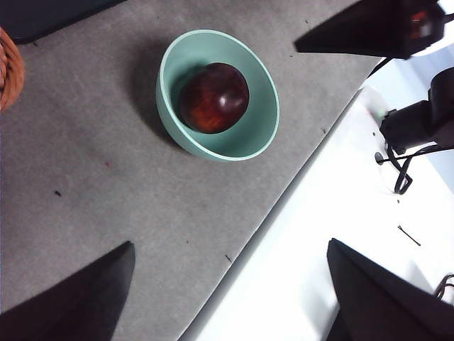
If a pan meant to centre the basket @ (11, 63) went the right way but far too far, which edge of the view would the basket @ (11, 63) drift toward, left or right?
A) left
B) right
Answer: B) right
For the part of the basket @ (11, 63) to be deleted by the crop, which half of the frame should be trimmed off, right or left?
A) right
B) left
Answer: B) left
